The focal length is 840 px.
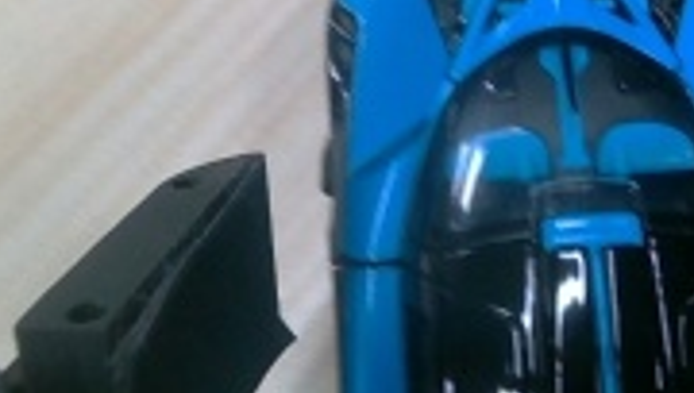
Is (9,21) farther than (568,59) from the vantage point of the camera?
Yes

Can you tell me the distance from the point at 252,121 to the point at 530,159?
0.054m

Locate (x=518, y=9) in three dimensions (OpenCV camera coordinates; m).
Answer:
(0.024, -0.026, 0.115)

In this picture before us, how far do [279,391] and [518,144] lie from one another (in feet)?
0.174

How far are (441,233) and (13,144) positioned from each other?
80 millimetres

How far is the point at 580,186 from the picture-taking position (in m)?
0.101

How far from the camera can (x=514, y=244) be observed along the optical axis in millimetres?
97

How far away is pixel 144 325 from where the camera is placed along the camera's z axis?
0.229 ft

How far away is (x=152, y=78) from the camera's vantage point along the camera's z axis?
5.78 inches

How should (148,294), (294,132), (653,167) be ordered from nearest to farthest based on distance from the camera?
(148,294), (653,167), (294,132)

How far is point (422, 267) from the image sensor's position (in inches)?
4.09

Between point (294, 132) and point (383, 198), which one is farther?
point (294, 132)

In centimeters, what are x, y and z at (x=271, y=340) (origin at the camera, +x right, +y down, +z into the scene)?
(-0.7, 1.5, 9.2)

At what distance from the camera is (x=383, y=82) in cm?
11.2

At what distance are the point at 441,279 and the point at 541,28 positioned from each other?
1.51 inches

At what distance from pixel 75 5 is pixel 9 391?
10.0 cm

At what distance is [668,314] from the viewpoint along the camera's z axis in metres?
0.091

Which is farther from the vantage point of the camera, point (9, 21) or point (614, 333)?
point (9, 21)

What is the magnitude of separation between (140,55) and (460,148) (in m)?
0.066

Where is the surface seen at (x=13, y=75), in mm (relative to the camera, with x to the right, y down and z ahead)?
(-55, -21, 151)

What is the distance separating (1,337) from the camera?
13.8 cm

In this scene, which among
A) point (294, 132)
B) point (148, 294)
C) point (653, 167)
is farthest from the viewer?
point (294, 132)

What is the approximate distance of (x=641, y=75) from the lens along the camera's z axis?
4.28 inches
